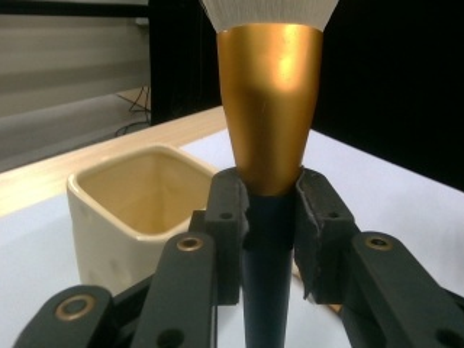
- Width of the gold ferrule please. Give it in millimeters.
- ~23 mm
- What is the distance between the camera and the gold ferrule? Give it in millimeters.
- ~73 mm
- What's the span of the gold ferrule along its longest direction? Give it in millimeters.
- ~42 mm
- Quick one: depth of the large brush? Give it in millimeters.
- ~73 mm
